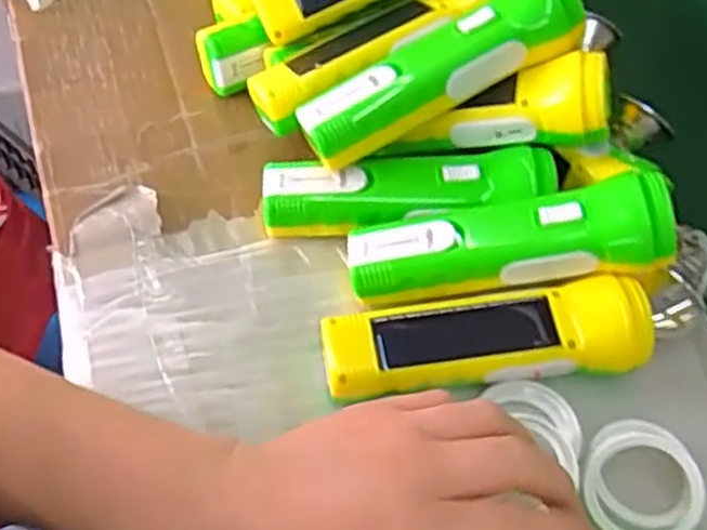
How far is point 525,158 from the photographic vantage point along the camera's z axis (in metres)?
0.45

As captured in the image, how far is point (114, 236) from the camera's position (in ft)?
1.51

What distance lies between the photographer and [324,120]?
436 mm

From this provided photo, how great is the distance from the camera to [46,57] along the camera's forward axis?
0.53 metres

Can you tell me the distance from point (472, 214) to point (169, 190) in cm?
18.0

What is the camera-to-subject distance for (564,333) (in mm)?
403

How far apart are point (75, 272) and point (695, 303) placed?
32.9 centimetres

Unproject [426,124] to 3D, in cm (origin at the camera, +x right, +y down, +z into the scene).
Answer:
(4.0, -7.7, 45.3)

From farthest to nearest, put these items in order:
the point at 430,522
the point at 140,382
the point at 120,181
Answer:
the point at 120,181
the point at 140,382
the point at 430,522

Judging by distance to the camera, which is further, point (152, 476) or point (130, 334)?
point (130, 334)

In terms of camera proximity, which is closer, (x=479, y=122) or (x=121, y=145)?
(x=479, y=122)

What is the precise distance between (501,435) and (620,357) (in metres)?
0.12

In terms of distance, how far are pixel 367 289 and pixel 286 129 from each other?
0.11 m

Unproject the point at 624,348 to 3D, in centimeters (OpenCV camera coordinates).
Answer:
(13.1, 4.1, 40.2)

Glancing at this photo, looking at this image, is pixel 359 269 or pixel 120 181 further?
pixel 120 181

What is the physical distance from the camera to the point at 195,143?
1.653 ft

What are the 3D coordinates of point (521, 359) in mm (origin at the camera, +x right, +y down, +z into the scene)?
(82, 46, 404)

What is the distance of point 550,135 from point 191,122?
0.727ft

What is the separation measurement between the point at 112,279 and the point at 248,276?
7.5 cm

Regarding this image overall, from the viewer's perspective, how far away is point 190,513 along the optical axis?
308mm

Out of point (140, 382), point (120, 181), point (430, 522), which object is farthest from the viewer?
point (120, 181)

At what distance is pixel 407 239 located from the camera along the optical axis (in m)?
0.43

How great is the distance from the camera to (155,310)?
433 mm
